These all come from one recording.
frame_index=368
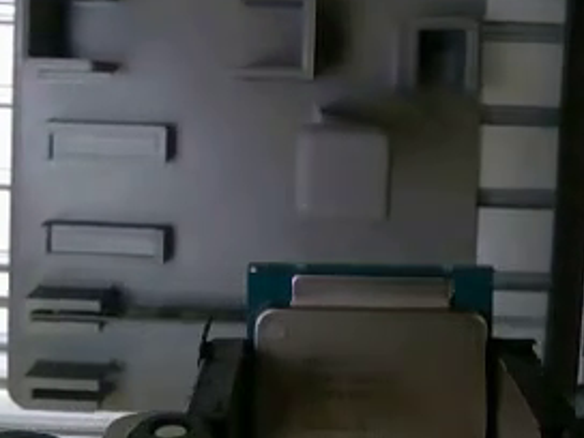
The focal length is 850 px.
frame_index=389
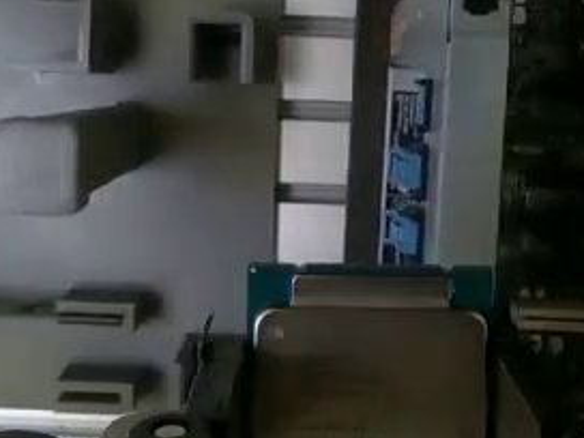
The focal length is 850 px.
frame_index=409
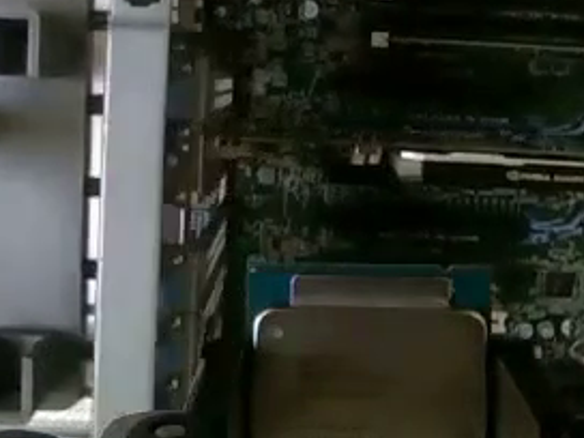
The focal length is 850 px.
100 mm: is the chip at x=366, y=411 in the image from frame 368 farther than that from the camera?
yes

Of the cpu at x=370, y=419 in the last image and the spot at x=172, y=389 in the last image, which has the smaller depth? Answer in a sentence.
The cpu at x=370, y=419 in the last image is closer.

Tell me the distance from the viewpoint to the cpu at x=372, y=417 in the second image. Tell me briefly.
Close to 160 mm.

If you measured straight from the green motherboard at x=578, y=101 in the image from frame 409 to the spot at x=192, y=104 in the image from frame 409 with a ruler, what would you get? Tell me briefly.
Roughly 194 mm in a straight line.

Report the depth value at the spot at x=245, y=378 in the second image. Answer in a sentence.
I'd estimate 157 mm.

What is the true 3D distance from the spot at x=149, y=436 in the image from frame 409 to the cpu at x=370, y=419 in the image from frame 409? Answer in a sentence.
I'd say 56 mm.

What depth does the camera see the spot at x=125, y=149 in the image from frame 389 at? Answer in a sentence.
It's about 346 mm away.

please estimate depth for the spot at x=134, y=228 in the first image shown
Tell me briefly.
Maybe 393 mm.

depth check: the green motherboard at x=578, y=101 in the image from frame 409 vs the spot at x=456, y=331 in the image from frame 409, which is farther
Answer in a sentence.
The green motherboard at x=578, y=101 in the image from frame 409 sits farther back.

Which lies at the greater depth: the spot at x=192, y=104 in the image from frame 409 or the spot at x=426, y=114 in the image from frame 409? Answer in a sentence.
It would be the spot at x=426, y=114 in the image from frame 409.

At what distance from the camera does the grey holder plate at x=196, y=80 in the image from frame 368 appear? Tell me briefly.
Looks like 389 mm.

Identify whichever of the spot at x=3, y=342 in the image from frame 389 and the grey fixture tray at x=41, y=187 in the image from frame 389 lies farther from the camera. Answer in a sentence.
The spot at x=3, y=342 in the image from frame 389 is the farther one.

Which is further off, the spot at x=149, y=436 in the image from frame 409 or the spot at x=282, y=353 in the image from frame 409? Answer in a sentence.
That's the spot at x=282, y=353 in the image from frame 409.

